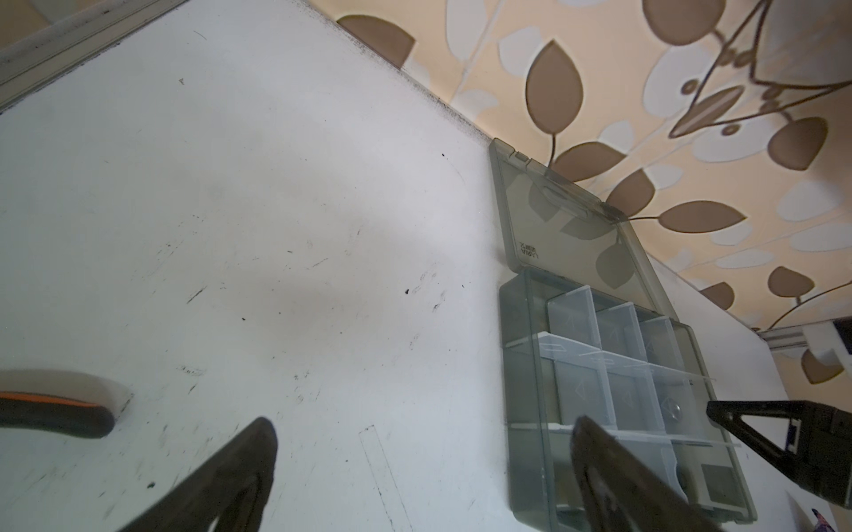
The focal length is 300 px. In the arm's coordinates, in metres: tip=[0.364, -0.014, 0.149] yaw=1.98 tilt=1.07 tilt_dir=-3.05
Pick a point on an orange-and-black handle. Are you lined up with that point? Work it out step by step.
Orange-and-black handle: at (72, 422)
Where the gripper would land if it went straight down: (325, 440)
Offset right in the picture: about -0.121 m
Offset up in the picture: about 0.007 m
Picture right, in the arm's axes = (cos(yaw), sin(yaw)) = (cos(1.98), sin(1.98)) = (-0.398, 0.917)
Picture up, in the arm's axes = (-sin(yaw), cos(yaw)) = (-0.917, -0.398)
Move = offset right * picture right + offset up * picture up = -0.121 * (-0.398, 0.917) + 0.007 * (-0.917, -0.398) = (0.042, -0.114) m
New position = tip + move = (0.364, -0.014) + (0.042, -0.114) = (0.406, -0.128) m
Length of the move = sqrt(0.042^2 + (-0.114)^2) = 0.121 m
Lined up (within 0.02 m)? 0.121 >= 0.02, so no
